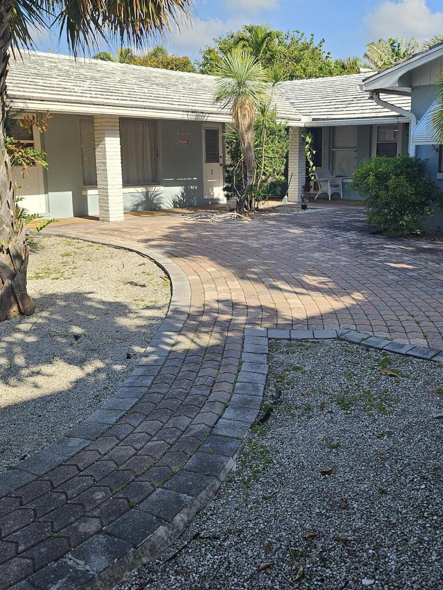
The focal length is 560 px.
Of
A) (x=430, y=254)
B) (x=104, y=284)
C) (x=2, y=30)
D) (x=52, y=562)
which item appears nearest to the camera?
(x=52, y=562)

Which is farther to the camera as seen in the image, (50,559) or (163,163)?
(163,163)

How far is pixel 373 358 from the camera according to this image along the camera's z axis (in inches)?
206

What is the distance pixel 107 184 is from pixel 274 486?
12.2m

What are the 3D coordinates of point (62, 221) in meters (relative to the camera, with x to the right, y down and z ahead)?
(-4.21, -1.95, 14.89)

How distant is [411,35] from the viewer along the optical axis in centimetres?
3753

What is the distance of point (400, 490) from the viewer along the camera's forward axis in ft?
10.7

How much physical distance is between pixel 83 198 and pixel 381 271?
33.0ft

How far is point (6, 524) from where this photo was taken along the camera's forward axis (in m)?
2.96

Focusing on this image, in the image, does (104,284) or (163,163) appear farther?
(163,163)

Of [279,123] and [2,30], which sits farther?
[279,123]

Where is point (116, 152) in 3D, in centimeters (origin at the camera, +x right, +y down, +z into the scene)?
(-275, -374, 1454)

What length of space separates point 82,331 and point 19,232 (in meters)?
1.46

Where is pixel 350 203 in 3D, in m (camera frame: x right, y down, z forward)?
(4.45, -3.14, 18.94)

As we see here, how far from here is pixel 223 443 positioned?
375 cm

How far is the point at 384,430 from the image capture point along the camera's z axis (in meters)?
3.95

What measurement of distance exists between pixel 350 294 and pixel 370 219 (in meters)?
5.11

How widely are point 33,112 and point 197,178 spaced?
6.50m

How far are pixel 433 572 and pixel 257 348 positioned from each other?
301 centimetres

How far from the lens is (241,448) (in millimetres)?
3757

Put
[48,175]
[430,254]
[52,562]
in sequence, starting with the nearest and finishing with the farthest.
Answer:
[52,562] < [430,254] < [48,175]

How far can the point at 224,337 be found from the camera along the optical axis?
18.8 feet

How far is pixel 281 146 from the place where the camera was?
17653mm
